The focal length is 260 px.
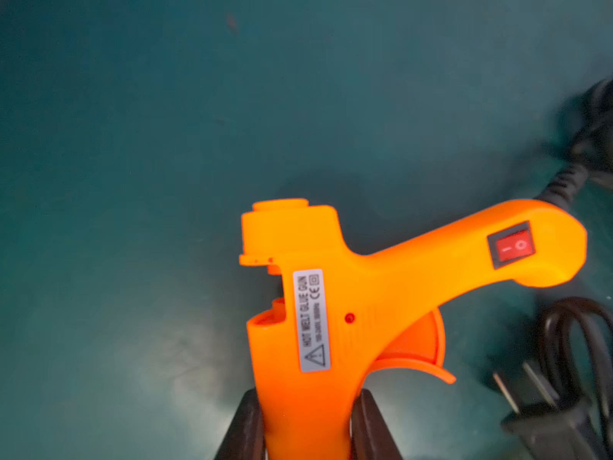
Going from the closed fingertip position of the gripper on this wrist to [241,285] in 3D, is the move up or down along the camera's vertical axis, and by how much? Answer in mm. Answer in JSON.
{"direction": "up", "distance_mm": 35}

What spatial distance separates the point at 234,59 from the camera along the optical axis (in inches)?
3.88

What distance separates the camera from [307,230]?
74 millimetres

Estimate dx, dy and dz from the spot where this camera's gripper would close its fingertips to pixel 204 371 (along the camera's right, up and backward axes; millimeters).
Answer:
(-45, 2, -9)

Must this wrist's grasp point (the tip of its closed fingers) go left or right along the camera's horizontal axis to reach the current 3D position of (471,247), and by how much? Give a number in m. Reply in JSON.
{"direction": "right", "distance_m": 0.047}

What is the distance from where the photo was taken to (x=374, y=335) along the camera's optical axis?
7.3 centimetres

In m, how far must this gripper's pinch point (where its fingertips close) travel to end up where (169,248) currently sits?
0.074

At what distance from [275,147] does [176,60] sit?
4.5 centimetres

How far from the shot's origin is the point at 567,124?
100 mm

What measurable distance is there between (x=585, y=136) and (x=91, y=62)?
0.187m

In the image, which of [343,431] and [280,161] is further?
[280,161]

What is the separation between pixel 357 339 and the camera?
0.072m

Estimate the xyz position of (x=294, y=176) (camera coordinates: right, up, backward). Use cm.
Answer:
(-0.5, 1.9, -10.0)

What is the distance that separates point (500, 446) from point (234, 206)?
0.148m

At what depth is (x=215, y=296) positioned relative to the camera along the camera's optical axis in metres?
0.101

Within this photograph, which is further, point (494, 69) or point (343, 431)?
point (494, 69)

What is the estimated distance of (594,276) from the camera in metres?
0.102

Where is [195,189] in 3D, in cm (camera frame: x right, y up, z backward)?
(-4.2, 1.4, -10.0)

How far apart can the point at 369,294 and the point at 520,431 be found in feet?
0.239

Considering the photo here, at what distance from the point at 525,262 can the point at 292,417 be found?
3.28 inches

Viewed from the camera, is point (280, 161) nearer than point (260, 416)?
No

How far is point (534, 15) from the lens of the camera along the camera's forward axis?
0.325 feet

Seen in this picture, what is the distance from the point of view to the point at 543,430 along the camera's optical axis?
7.8cm

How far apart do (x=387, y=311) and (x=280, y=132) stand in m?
0.071

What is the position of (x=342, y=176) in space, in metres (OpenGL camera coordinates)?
(0.014, 0.019, -0.100)
